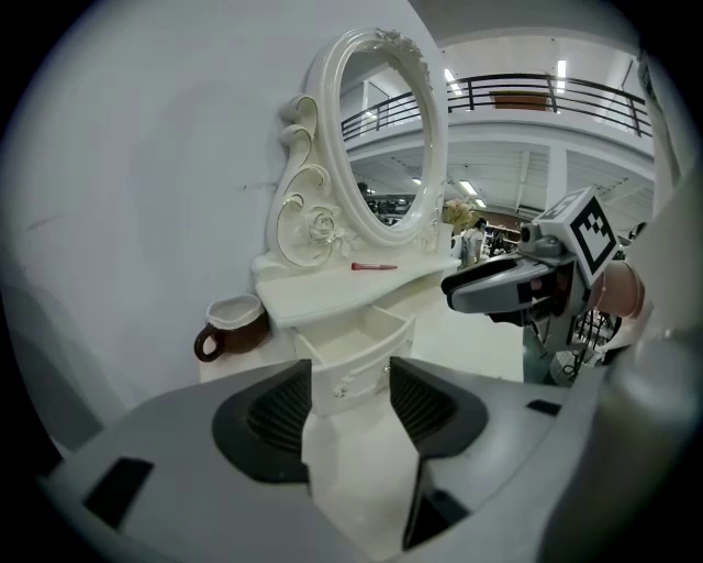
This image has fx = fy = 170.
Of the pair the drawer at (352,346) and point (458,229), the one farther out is point (458,229).
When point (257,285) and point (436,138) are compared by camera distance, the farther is point (436,138).
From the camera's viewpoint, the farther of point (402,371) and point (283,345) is point (283,345).
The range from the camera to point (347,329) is 11.2 inches.
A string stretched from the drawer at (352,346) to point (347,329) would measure 1.3 inches.
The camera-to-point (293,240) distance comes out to 11.0 inches.
